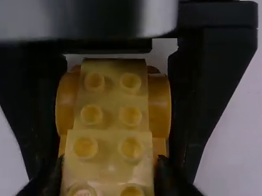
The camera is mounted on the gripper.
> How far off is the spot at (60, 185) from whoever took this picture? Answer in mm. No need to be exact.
85
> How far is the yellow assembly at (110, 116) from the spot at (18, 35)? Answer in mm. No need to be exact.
56
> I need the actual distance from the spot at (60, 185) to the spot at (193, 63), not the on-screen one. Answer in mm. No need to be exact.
64
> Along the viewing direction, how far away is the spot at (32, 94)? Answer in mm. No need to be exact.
91
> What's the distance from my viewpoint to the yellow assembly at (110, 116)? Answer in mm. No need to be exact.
99
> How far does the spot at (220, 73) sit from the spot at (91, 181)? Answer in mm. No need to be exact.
57
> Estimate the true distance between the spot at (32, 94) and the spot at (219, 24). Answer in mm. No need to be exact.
71
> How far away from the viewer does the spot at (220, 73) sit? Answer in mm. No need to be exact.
86
